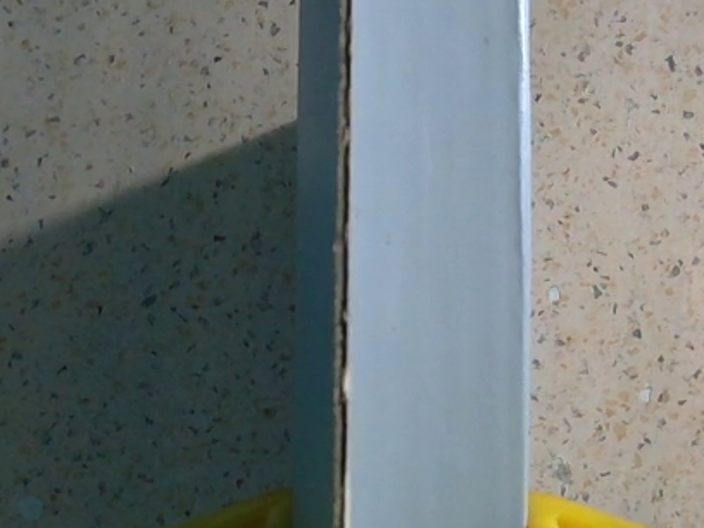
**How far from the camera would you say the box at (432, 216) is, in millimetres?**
73 millimetres

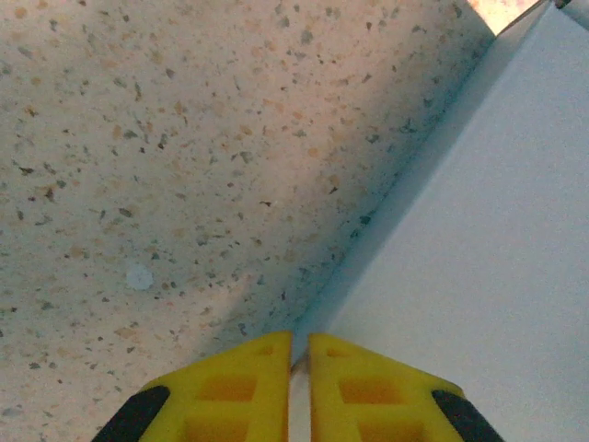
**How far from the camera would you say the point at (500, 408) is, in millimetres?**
124 millimetres

